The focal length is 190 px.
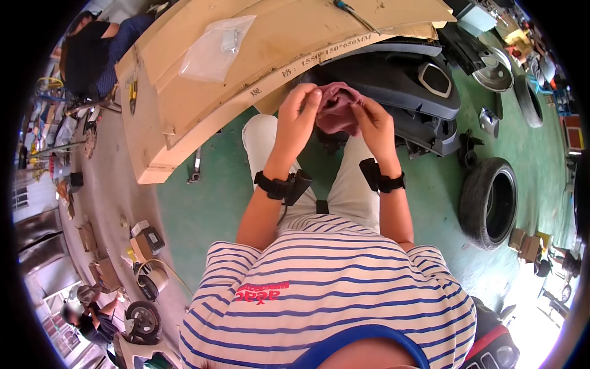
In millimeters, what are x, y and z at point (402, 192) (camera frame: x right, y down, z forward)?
(201, -10, 339)

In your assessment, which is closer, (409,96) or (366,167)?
(366,167)

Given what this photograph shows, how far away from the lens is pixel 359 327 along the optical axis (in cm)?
13.5

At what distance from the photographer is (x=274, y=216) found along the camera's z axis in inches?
13.85

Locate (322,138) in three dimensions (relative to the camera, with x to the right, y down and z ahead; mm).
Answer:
(97, -275, 842)

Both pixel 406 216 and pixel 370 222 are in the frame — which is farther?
pixel 370 222

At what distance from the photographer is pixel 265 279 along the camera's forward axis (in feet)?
0.644

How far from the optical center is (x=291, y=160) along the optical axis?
304 millimetres

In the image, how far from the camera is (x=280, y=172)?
30.2 centimetres

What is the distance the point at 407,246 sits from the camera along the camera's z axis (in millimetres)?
358

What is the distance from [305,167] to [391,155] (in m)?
0.653

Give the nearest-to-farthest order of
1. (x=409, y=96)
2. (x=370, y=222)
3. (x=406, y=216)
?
1. (x=406, y=216)
2. (x=370, y=222)
3. (x=409, y=96)

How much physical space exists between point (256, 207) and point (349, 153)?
0.367 m

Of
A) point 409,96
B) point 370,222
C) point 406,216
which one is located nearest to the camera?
point 406,216

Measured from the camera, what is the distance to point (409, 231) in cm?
35.6

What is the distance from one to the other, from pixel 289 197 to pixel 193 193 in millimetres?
850

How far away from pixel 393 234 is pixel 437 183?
849mm

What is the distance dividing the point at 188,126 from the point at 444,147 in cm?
105.2

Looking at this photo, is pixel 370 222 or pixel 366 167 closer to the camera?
pixel 366 167

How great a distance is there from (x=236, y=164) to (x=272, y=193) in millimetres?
716

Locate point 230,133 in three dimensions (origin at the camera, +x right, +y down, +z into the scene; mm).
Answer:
(-378, -343, 919)

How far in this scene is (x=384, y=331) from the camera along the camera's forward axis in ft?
0.422

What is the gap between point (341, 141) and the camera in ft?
2.676
